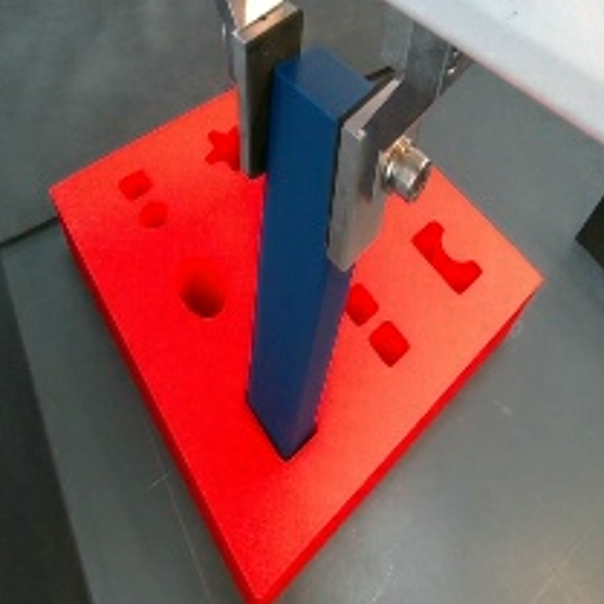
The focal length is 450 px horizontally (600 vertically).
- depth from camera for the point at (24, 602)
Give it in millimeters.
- Roughly 190 mm.
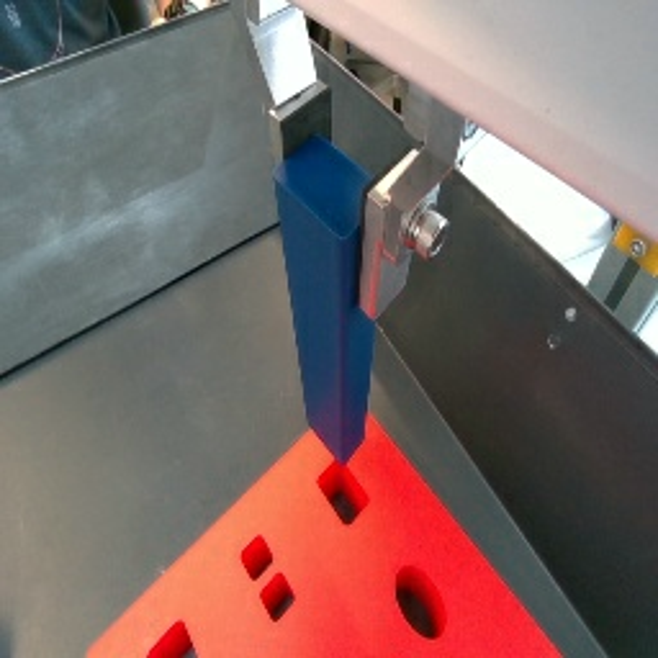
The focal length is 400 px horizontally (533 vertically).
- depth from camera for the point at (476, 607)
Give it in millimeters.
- Roughly 258 mm.
